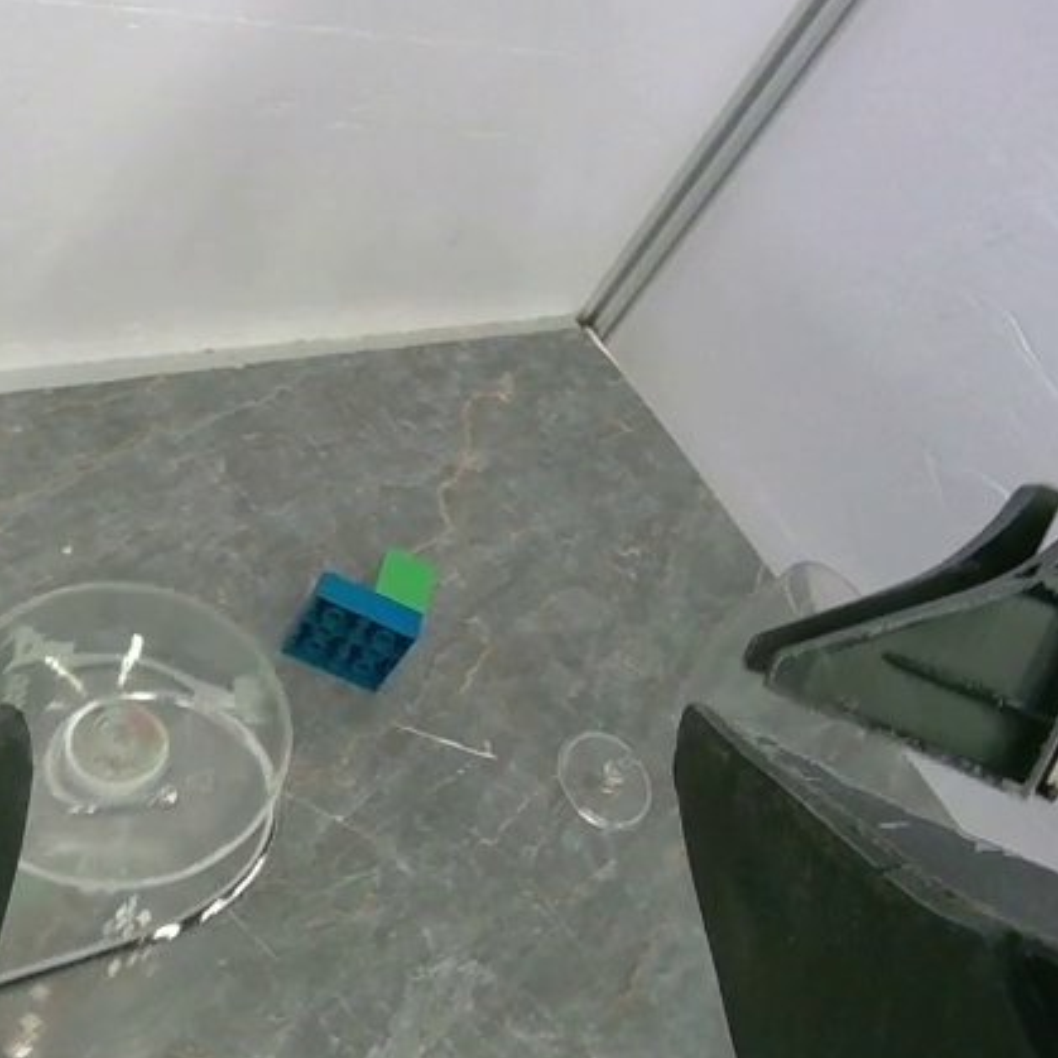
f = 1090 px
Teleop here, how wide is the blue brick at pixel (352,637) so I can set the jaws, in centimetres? 6.3
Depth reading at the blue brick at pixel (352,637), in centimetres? 63.4
